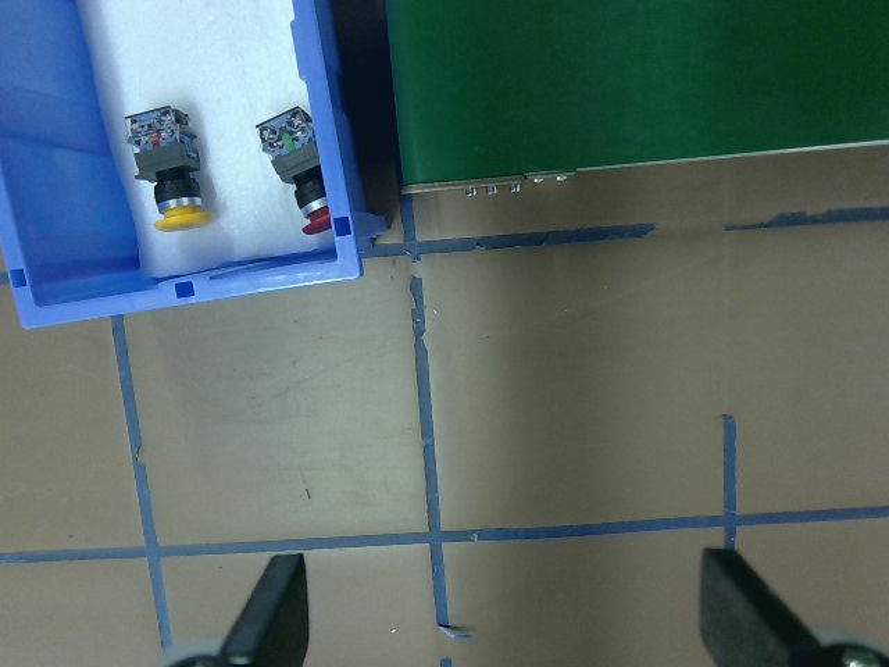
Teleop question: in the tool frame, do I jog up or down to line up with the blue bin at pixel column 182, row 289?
up

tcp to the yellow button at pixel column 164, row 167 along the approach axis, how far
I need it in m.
0.290

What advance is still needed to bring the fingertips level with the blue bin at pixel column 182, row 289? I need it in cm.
21.7

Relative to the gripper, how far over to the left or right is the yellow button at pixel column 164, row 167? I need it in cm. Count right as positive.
-20.6

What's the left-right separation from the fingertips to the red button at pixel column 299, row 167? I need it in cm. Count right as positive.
-11.4

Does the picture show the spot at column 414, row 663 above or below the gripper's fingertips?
Below

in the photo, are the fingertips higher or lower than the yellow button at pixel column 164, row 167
Lower

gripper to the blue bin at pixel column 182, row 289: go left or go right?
left

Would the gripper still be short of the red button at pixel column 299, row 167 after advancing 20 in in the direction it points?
No

